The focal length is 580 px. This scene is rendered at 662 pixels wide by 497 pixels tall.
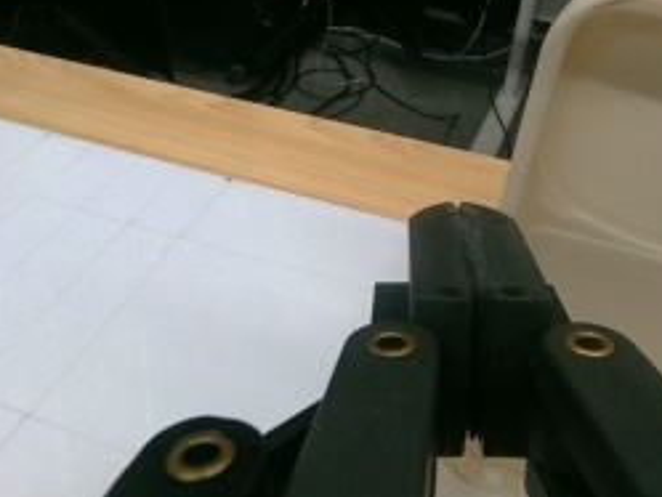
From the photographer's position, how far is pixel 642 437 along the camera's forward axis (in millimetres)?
53

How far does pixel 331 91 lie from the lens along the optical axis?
1.675m

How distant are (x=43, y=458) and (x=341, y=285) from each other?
133 mm

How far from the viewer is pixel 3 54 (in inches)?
18.92

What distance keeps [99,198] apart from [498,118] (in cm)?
136.9

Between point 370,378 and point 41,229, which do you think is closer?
point 370,378

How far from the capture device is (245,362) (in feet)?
0.815

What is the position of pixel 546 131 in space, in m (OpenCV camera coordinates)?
(0.045, -0.025, 0.116)

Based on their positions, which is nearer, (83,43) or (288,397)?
(288,397)

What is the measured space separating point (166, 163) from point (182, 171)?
0.041 feet

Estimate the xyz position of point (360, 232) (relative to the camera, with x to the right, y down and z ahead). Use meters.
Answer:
(0.016, -0.008, 0.301)

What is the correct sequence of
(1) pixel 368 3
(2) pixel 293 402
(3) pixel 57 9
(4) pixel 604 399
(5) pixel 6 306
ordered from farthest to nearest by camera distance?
(1) pixel 368 3, (3) pixel 57 9, (5) pixel 6 306, (2) pixel 293 402, (4) pixel 604 399

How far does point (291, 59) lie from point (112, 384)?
5.489ft

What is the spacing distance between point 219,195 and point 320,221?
0.059 meters

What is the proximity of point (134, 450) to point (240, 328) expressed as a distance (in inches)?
2.47

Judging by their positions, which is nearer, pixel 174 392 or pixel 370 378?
pixel 370 378

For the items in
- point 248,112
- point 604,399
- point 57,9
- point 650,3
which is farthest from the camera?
point 57,9

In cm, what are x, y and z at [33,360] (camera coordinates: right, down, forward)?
(-12.0, 4.6, 25.5)

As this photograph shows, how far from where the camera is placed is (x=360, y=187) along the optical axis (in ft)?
1.146

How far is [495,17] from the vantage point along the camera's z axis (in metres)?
1.646

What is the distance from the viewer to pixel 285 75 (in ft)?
5.703

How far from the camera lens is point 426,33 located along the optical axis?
1.794 m

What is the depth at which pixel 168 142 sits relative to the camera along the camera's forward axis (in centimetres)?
39.0
